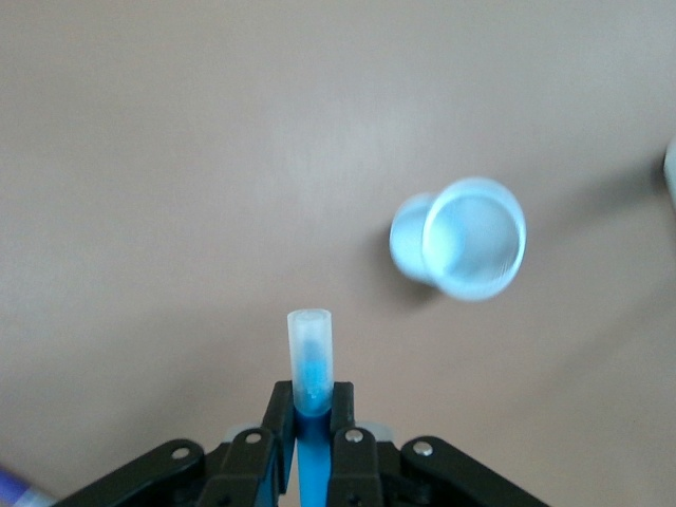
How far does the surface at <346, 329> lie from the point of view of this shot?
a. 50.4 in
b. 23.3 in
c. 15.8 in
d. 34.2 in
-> c
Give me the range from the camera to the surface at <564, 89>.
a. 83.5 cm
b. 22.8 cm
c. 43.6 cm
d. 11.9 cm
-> c
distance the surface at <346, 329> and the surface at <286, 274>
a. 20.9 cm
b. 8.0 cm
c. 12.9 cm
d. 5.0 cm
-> b
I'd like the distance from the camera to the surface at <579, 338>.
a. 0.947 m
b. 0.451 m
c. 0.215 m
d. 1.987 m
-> b
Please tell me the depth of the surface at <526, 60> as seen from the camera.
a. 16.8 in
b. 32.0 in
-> a
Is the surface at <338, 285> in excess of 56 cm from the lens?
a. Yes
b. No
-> b
